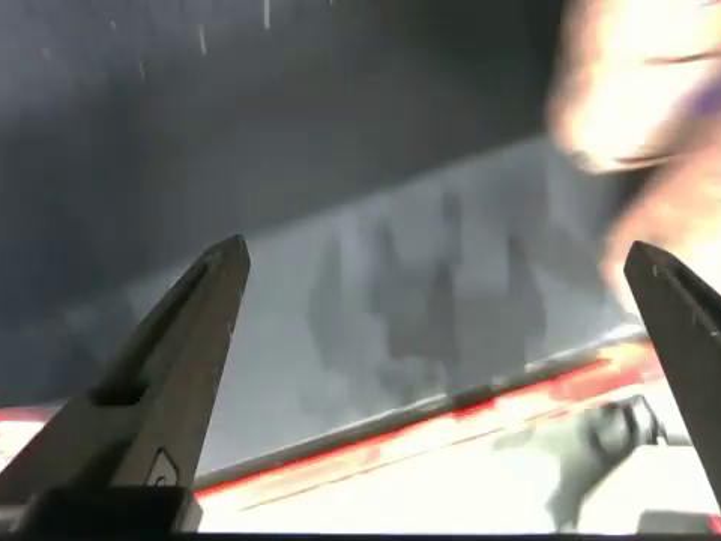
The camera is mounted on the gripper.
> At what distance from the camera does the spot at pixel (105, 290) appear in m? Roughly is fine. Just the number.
0.35
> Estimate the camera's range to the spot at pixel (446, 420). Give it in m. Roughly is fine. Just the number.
0.28
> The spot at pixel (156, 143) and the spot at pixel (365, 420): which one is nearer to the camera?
spot at pixel (365, 420)
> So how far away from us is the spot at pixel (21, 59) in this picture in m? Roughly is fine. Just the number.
0.34
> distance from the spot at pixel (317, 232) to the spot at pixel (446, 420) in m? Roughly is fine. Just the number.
0.14
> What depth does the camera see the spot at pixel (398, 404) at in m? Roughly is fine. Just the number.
0.28
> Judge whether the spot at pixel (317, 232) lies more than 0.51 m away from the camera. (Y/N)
N
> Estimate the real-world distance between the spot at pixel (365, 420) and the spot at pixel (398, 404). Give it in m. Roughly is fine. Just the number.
0.02
